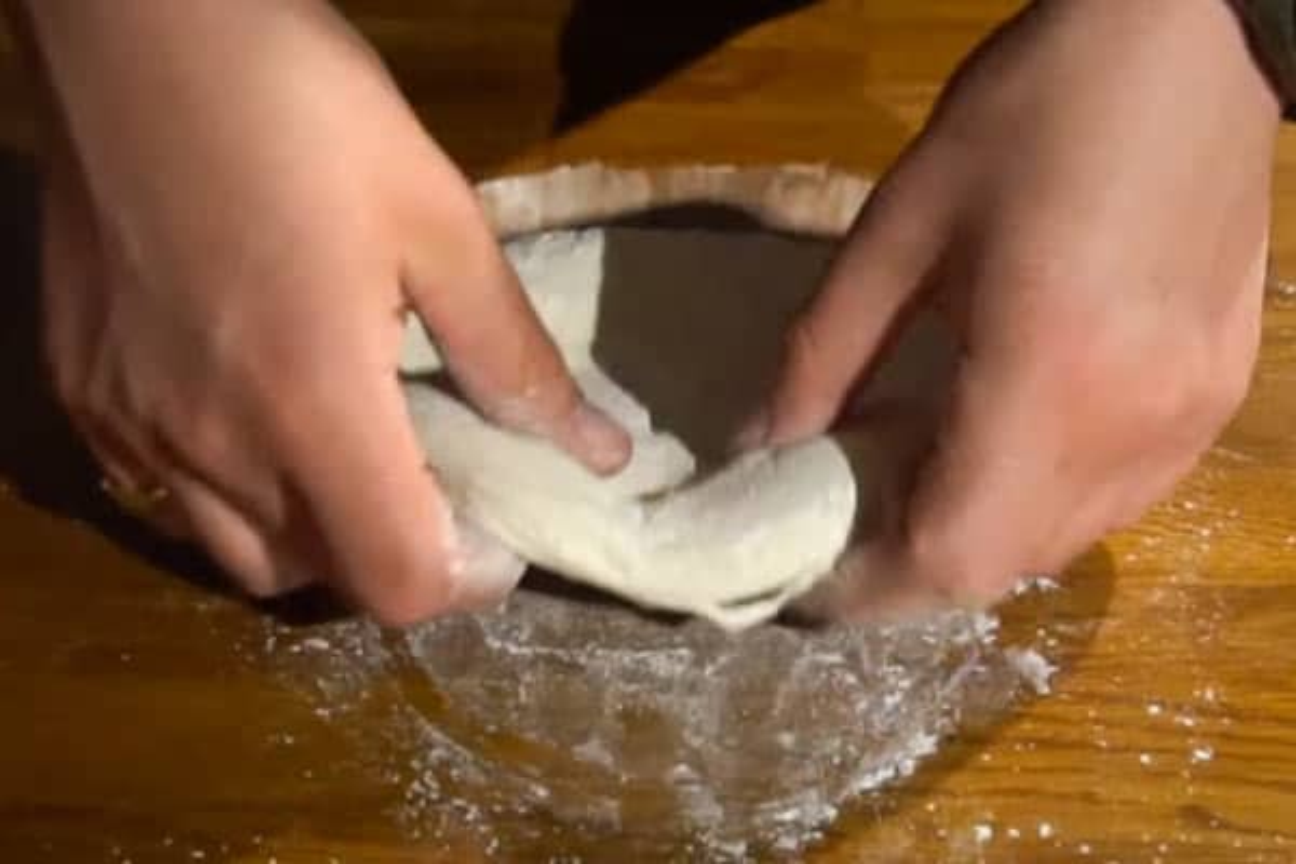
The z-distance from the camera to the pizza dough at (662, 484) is 915 mm.
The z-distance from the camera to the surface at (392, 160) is 824 mm.
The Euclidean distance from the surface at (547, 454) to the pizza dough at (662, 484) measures 43 mm.
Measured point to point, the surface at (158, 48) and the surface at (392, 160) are 61 mm apart.
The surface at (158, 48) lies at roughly 821 mm from the camera.
